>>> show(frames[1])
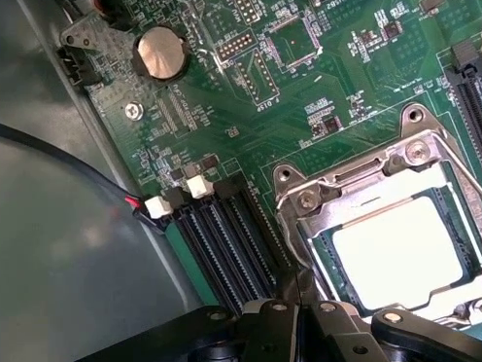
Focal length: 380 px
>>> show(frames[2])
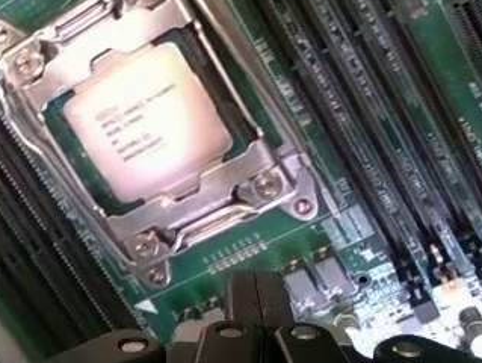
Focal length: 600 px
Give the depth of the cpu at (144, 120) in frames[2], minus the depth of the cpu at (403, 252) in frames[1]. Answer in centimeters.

3.1

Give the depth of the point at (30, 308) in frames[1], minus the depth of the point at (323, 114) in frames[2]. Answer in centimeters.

-6.9

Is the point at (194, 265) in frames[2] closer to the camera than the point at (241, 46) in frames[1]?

no

